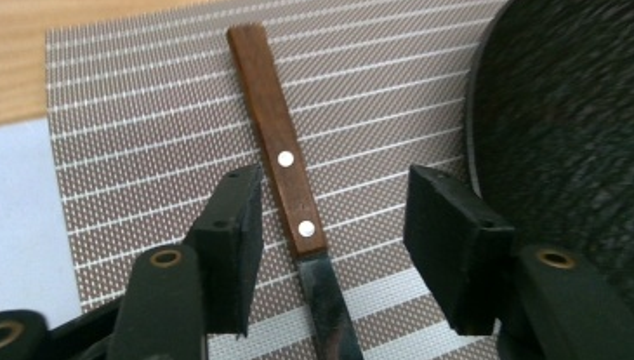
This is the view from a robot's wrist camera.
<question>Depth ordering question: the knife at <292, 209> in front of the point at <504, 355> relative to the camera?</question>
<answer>no</answer>
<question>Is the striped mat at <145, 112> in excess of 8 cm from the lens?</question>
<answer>yes</answer>
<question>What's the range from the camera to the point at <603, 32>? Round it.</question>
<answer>about 18 cm</answer>
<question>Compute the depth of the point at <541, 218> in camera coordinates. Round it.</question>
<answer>about 15 cm</answer>
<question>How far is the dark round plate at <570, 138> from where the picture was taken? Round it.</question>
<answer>about 17 cm</answer>
